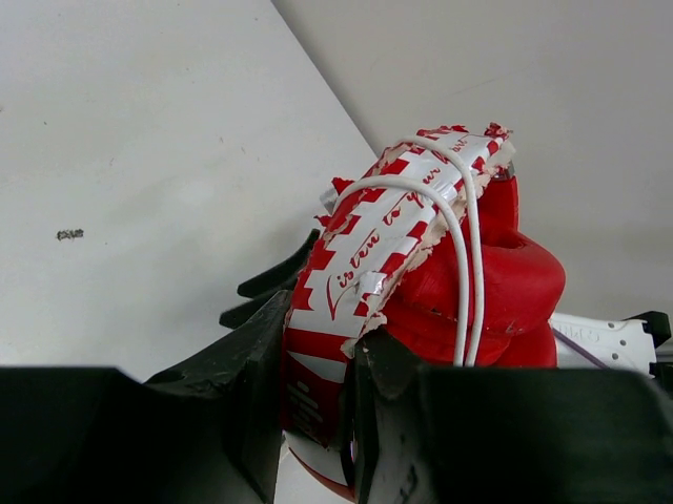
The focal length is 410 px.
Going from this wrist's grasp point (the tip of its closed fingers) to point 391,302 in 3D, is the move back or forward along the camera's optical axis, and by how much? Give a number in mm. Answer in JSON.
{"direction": "back", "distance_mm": 18}

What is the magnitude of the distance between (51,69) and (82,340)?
1.157 feet

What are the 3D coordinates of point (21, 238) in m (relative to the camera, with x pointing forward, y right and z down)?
(0.466, -0.360, -0.019)

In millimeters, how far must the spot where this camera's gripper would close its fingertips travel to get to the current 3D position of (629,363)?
452

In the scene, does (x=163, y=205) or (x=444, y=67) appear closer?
(x=163, y=205)

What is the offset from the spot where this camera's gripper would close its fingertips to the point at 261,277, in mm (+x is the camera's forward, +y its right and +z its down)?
(346, -84, 10)

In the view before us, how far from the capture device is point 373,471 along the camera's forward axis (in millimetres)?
66

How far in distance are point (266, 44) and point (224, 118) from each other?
201mm

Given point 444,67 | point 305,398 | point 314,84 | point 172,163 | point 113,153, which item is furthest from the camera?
point 314,84

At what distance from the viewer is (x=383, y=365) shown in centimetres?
8.4

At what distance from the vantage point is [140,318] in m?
0.519

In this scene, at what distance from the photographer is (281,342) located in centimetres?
11.6

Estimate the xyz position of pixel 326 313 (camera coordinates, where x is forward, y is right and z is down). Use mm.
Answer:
(105, -3, 15)

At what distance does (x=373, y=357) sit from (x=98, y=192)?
54.9 centimetres

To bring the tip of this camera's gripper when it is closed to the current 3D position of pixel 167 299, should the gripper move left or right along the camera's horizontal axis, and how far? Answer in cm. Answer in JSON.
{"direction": "left", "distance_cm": 21.7}

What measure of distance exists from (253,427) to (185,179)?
0.578m

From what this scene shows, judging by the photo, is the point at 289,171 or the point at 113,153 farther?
the point at 289,171

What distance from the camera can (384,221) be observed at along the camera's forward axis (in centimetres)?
11.2

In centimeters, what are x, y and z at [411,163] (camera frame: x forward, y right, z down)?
(12.4, 2.3, -2.8)

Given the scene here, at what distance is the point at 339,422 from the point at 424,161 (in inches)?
3.10

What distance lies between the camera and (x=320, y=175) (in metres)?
0.759

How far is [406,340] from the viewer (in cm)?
13.3

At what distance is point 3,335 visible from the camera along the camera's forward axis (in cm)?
43.5

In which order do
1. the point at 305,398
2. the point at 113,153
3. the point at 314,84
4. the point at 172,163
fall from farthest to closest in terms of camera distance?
the point at 314,84, the point at 172,163, the point at 113,153, the point at 305,398

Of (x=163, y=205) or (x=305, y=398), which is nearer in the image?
(x=305, y=398)

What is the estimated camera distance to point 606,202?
0.649m

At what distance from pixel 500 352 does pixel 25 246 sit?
52.4cm
